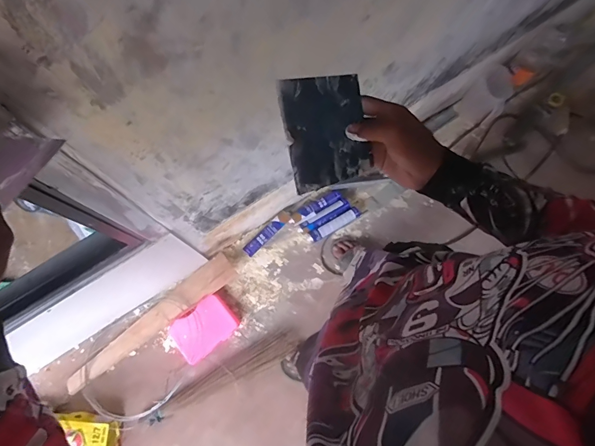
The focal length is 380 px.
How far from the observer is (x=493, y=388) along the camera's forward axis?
0.743 feet

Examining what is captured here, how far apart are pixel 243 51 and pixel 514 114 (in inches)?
61.56

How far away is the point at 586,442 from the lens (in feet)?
0.567

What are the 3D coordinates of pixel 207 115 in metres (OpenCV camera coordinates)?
(-0.140, -0.167, 0.576)

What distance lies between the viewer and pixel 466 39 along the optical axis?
1101 mm

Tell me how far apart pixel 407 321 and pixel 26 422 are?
1.067 feet

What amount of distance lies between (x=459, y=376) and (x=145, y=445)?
1.363 m

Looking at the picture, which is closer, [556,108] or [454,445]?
[454,445]

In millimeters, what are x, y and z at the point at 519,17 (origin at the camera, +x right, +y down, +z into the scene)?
(695, -650, 1225)

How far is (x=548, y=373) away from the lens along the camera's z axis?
0.683 feet

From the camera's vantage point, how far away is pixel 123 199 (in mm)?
629

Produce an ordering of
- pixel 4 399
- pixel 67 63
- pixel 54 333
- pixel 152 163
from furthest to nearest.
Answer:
pixel 54 333
pixel 152 163
pixel 67 63
pixel 4 399

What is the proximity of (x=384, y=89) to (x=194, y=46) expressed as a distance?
669 millimetres

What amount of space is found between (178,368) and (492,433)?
1.314 meters

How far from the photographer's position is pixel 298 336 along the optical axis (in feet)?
4.606

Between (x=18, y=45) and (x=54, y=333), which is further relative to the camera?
(x=54, y=333)

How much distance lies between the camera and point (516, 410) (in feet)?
0.674

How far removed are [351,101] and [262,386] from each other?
1147mm

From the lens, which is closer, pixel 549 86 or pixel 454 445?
pixel 454 445

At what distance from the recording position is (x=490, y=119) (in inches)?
63.86

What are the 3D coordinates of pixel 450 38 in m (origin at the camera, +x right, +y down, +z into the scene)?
(0.399, -0.484, 1.010)

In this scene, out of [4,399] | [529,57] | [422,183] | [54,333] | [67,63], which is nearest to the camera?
[4,399]

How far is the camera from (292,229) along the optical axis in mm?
1476
